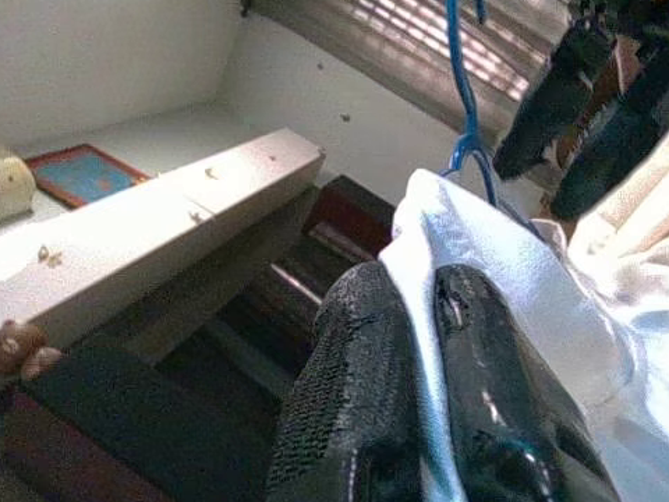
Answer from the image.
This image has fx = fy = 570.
Give the 3D distance separating the spot at <321, 322> and the spot at <351, 314>. Tell me briefly. About 0.5 cm.
Give the depth of the spot at <416, 360> relative to the camera. Tell me briefly. I'd say 6.7 cm.
does the spot at <343, 283> sit further than 10 cm away from the lens
(Y/N) N.
Relative to the camera, is the spot at <587, 23> farther off than the spot at <351, 314>? (Y/N) Y.
how far away is the spot at <646, 154> from the camera in this shot
Tell me briefly. Around 22.4 cm.
